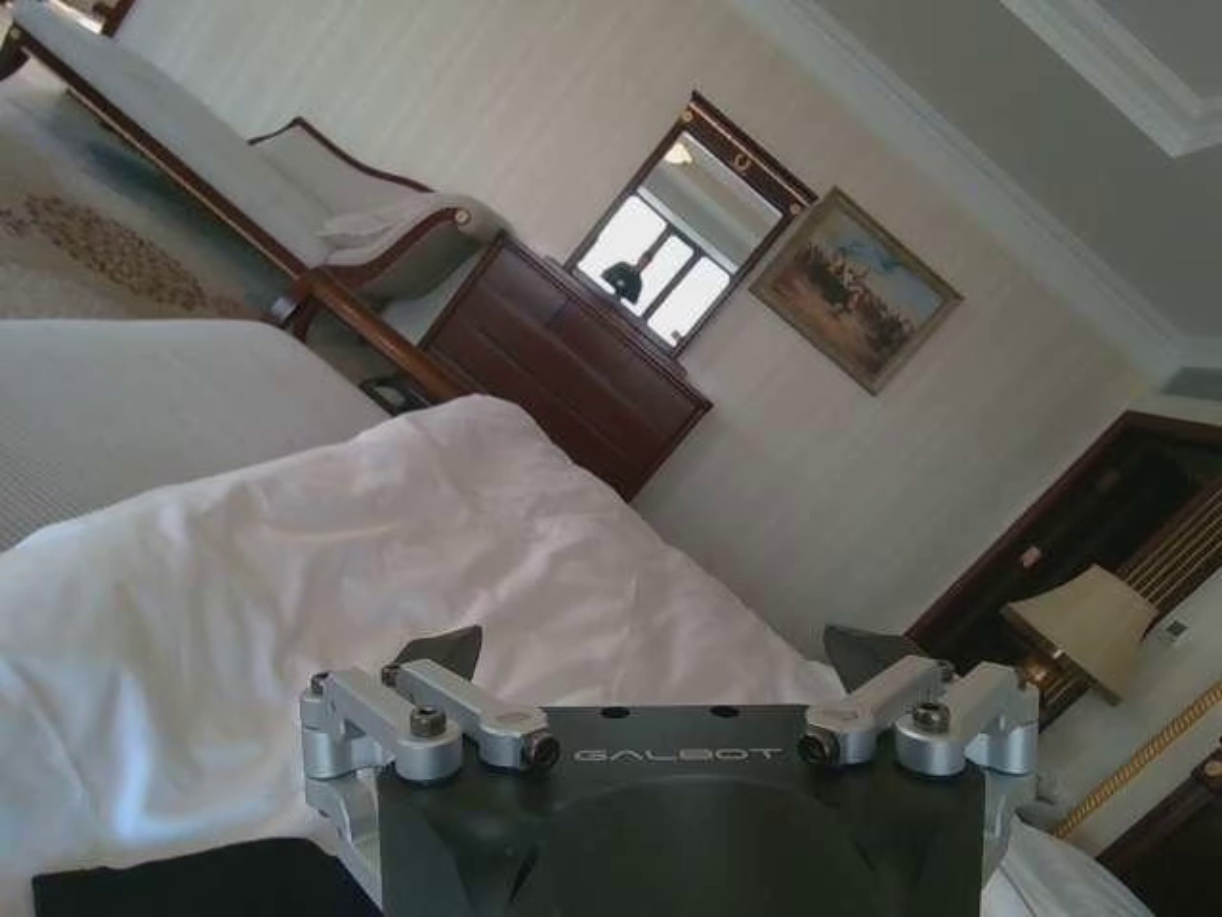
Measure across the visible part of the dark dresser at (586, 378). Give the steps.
Physical size ≈ 113.7 cm
Endpoints: (462, 287), (676, 444)
Apparent size = sqrt((676 - 462)^2 + (444 - 287)^2) = 265 px
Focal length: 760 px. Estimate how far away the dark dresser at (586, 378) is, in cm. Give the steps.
Depth = focal length * physical size / apparent size = 760 * 113.7 / 265 = 326.1 cm
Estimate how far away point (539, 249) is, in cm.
362.4
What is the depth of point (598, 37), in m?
3.43
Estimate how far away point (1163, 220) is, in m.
2.85
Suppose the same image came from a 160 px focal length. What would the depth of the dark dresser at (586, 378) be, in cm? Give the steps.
Depth = focal length * physical size / apparent size = 160 * 113.7 / 265 = 68.6 cm
